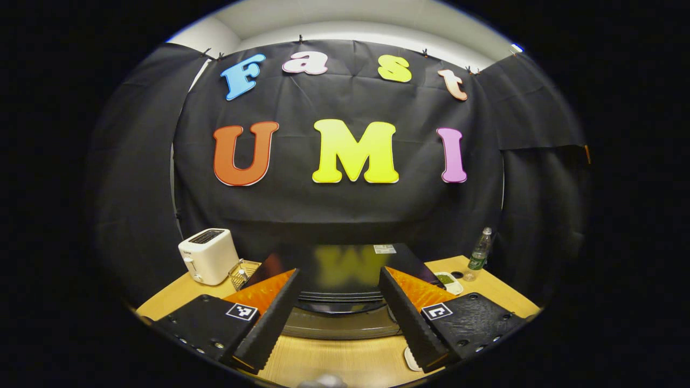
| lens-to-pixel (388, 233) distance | 24.8 inches |
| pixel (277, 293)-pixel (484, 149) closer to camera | pixel (277, 293) |
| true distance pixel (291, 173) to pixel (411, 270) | 20.1 inches |
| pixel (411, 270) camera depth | 10.1 inches |
